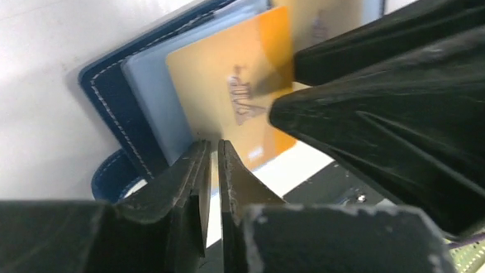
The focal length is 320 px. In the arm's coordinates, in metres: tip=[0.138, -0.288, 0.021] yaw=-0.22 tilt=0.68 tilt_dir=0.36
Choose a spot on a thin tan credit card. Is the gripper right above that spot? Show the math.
Thin tan credit card: at (216, 72)
Going straight down, the gripper lands at: (201, 131)
Gap right in the picture ≈ 0.004 m
Gap up in the picture ≈ 0.034 m
Picture right, in the arm's axes = (cos(yaw), sin(yaw)) = (cos(-0.22), sin(-0.22)) = (0.976, -0.218)
Picture up, in the arm's axes = (-sin(yaw), cos(yaw)) = (0.218, 0.976)
Move = gap right × picture right + gap up × picture up = 0.004 × (0.976, -0.218) + 0.034 × (0.218, 0.976) = (0.011, 0.032) m
Target = tip + move = (0.138, -0.288) + (0.011, 0.032) = (0.149, -0.256) m
Length of the move = √(0.011² + 0.032²) = 0.034 m
Lined up (within 0.02 m)? 0.034 ≥ 0.02, so no
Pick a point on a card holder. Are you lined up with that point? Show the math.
Card holder: at (103, 82)
Going straight down, the gripper lands at: (201, 131)
Gap right in the picture ≈ -0.041 m
Gap up in the picture ≈ 0.039 m
Picture right, in the arm's axes = (cos(yaw), sin(yaw)) = (cos(-0.22), sin(-0.22)) = (0.976, -0.218)
Picture up, in the arm's axes = (-sin(yaw), cos(yaw)) = (0.218, 0.976)
Move = gap right × picture right + gap up × picture up = -0.041 × (0.976, -0.218) + 0.039 × (0.218, 0.976) = (-0.032, 0.047) m
Target = tip + move = (0.138, -0.288) + (-0.032, 0.047) = (0.106, -0.241) m
Length of the move = √((-0.032)² + 0.047²) = 0.057 m
Lined up (within 0.02 m)? 0.057 ≥ 0.02, so no
